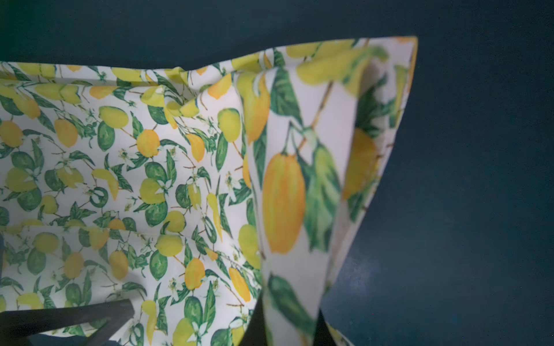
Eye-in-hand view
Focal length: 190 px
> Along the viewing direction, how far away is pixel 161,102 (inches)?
Pixel 161,102 sits about 6.4 in away.
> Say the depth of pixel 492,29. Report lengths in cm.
It's 15.5 cm away.
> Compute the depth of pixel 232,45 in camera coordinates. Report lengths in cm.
17.0 cm.
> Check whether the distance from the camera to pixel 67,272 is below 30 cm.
yes
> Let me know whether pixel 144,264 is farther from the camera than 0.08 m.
yes
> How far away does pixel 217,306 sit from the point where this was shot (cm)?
The camera is 16.4 cm from pixel 217,306.
